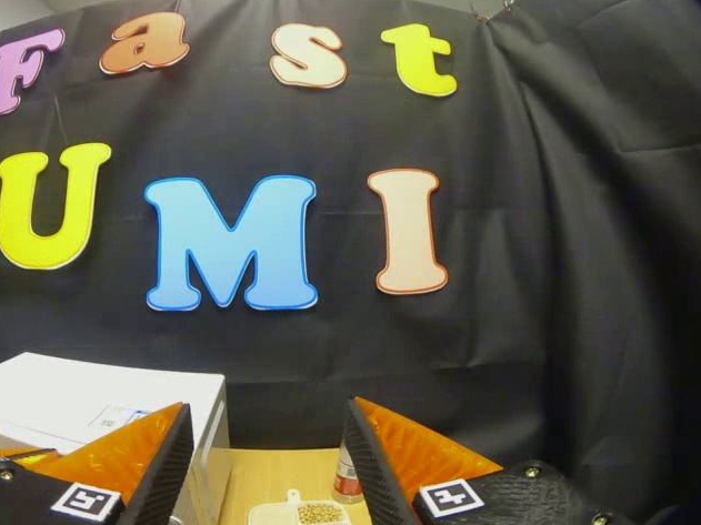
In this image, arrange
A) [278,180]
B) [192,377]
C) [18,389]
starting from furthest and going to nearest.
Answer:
[278,180]
[192,377]
[18,389]

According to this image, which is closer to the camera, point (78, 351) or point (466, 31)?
point (78, 351)

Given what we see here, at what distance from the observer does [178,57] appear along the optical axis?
0.599 meters

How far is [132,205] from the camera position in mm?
592

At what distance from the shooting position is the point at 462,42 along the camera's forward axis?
2.585 ft

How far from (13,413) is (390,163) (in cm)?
84.7

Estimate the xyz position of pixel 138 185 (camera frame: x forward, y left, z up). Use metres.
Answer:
(0.594, 0.412, 0.176)

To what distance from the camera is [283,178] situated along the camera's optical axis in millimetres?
686

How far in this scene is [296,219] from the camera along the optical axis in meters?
0.694

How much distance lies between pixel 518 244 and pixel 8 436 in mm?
998

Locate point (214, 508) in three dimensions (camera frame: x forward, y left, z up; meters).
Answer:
(0.368, 0.165, -0.412)

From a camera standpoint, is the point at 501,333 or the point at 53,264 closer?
the point at 53,264

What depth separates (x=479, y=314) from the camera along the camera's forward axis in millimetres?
772

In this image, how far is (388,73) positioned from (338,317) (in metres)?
0.657

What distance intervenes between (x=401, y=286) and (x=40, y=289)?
774mm

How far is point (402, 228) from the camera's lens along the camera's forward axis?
750 mm

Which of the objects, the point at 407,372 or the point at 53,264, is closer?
the point at 53,264

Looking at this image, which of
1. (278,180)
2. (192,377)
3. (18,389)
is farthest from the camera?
(278,180)

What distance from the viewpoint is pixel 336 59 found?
0.713m

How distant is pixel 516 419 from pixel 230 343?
28.97 inches

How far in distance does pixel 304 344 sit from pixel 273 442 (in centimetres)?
26.5

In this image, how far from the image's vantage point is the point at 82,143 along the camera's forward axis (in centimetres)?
54.7

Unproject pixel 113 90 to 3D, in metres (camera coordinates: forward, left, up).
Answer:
(0.561, 0.492, 0.441)
